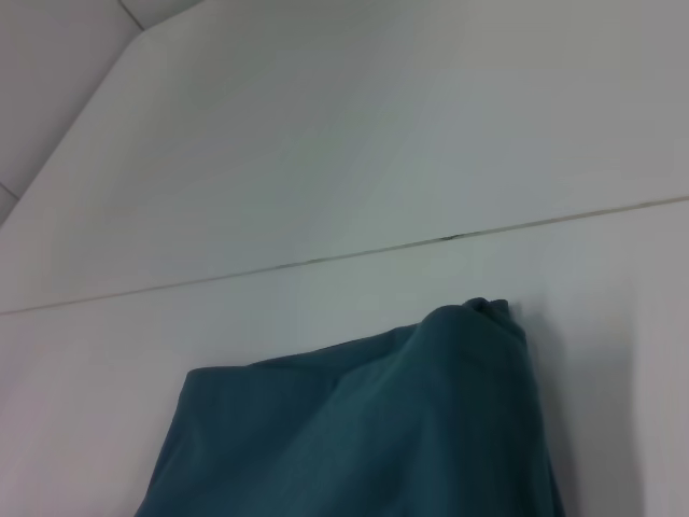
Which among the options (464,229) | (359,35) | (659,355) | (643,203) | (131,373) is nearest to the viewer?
(659,355)

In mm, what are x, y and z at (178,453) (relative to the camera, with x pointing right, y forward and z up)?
(-111, 425, -125)

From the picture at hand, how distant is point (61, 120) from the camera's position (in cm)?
104.6

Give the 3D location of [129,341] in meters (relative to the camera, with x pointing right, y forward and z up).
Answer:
(-0.185, 0.551, -0.068)

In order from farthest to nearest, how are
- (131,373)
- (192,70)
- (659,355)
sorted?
(192,70), (131,373), (659,355)

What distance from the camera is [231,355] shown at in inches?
18.29

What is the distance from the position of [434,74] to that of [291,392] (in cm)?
30.5

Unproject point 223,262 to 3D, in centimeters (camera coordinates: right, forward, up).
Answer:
(-10.6, 54.7, -0.1)

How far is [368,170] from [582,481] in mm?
302

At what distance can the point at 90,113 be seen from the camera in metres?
1.02

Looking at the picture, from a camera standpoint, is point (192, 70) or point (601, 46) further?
point (192, 70)

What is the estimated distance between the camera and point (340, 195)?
519 millimetres

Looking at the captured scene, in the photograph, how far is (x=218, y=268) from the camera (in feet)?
1.79

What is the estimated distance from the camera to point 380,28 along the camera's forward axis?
0.67 meters

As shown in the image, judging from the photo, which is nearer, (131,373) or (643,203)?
(643,203)

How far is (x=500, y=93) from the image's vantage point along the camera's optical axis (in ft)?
1.62

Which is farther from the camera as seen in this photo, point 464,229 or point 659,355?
point 464,229

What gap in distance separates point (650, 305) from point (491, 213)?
12.3 cm

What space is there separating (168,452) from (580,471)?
26.6 cm

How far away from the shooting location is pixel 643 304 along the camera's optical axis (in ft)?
1.06

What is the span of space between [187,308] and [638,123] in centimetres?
35.7

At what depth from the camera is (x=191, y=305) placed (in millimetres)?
534

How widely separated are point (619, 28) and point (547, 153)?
12.2 centimetres
